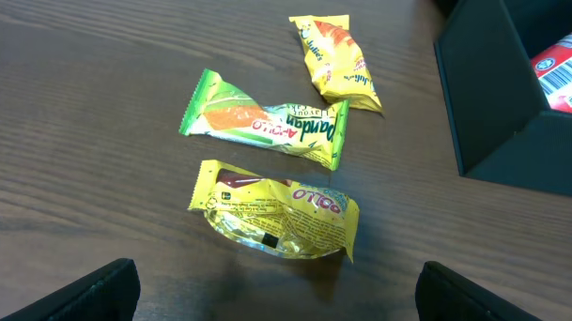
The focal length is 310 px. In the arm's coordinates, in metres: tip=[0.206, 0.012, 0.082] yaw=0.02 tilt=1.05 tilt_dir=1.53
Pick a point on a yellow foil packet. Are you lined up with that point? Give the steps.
Yellow foil packet: pixel (290, 219)
Spot straight below the gripper: (256, 319)
Error right in the picture ≈ 0.017 m
Error up in the picture ≈ 0.053 m
Picture right, in the arm's axes = (cos(yaw), sin(yaw)) = (cos(0.02), sin(0.02)) = (1.000, 0.020)
Picture up, in the arm's axes = (-sin(yaw), cos(yaw)) = (-0.020, 1.000)
Move = error right · picture right + error up · picture up = 0.017 · (1.000, 0.020) + 0.053 · (-0.020, 1.000) = (0.016, 0.053) m
Target = tip + move = (0.206, 0.012) + (0.016, 0.053) = (0.222, 0.065) m
Length of the move = √(0.016² + 0.053²) = 0.055 m
Lined up (within 0.02 m)? 0.055 ≥ 0.02, so no
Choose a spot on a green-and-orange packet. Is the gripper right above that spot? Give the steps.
Green-and-orange packet: pixel (297, 129)
Spot straight below the gripper: (256, 319)
Error right in the picture ≈ 0.023 m
Error up in the picture ≈ 0.124 m
Picture right, in the arm's axes = (cos(yaw), sin(yaw)) = (cos(0.02), sin(0.02)) = (1.000, 0.020)
Picture up, in the arm's axes = (-sin(yaw), cos(yaw)) = (-0.020, 1.000)
Move = error right · picture right + error up · picture up = 0.023 · (1.000, 0.020) + 0.124 · (-0.020, 1.000) = (0.021, 0.124) m
Target = tip + move = (0.206, 0.012) + (0.021, 0.124) = (0.227, 0.136) m
Length of the move = √(0.021² + 0.124²) = 0.126 m
Lined up (within 0.02 m)? 0.126 ≥ 0.02, so no
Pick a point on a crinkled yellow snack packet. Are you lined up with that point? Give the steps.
Crinkled yellow snack packet: pixel (341, 78)
Spot straight below the gripper: (256, 319)
Error right in the picture ≈ 0.062 m
Error up in the picture ≈ 0.180 m
Picture right, in the arm's axes = (cos(yaw), sin(yaw)) = (cos(0.02), sin(0.02)) = (1.000, 0.020)
Picture up, in the arm's axes = (-sin(yaw), cos(yaw)) = (-0.020, 1.000)
Move = error right · picture right + error up · picture up = 0.062 · (1.000, 0.020) + 0.180 · (-0.020, 1.000) = (0.058, 0.181) m
Target = tip + move = (0.206, 0.012) + (0.058, 0.181) = (0.264, 0.193) m
Length of the move = √(0.058² + 0.181²) = 0.190 m
Lined up (within 0.02 m)? 0.190 ≥ 0.02, so no
